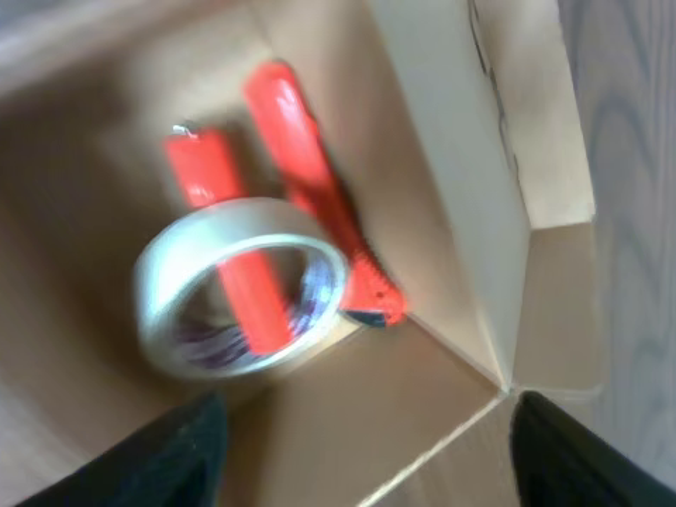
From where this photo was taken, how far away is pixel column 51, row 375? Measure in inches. 9
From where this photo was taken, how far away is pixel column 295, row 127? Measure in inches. 9
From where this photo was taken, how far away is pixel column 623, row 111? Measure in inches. 14
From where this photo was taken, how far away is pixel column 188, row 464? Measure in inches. 3
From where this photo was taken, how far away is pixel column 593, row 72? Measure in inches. 13
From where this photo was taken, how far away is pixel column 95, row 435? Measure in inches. 10
